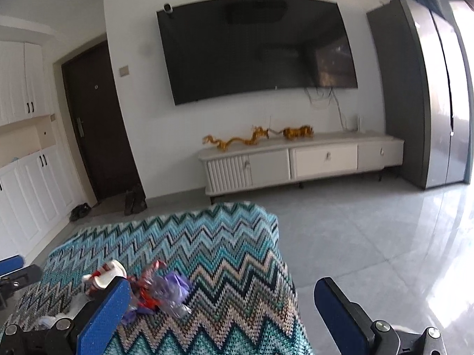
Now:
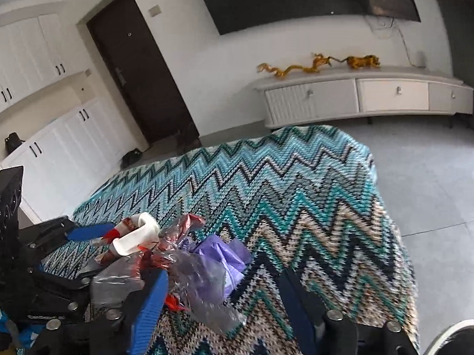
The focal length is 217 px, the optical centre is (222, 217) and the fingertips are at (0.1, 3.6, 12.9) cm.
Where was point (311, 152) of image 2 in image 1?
[233, 222]
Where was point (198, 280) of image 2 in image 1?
[164, 294]
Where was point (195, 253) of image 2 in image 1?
[163, 278]
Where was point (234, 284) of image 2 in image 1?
[183, 297]
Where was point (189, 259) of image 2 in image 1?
[160, 282]
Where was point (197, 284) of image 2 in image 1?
[165, 293]
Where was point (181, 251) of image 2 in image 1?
[155, 277]
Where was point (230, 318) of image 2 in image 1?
[183, 309]
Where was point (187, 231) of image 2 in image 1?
[157, 269]
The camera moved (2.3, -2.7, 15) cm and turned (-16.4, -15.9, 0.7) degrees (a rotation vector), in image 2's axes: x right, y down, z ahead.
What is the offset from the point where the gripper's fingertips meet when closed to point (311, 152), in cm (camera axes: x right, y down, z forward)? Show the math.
In image 1: (233, 222)
Lens distortion: too large to triangulate
Depth by eye ≈ 28.8 cm
Right of the camera ≈ 13.1 cm
Down from the camera ≈ -9.5 cm
Offset = (right, down, depth) - fingertips = (13.1, -9.5, 28.8) - (0.1, 3.6, 12.9) = (13.0, -13.1, 15.9) cm
Would closing now pinch that exact spot? no
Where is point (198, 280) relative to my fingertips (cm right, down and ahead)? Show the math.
In image 1: (164, 294)
Lens distortion: too large to triangulate
Depth by eye ≈ 14.9 cm
Right of the camera ≈ -1.7 cm
Down from the camera ≈ 4.6 cm
Offset = (right, down, depth) - fingertips = (-1.7, 4.6, 14.9) - (0.1, 3.6, 12.9) = (-1.8, 1.0, 2.0) cm
Would closing now pinch that exact spot? no
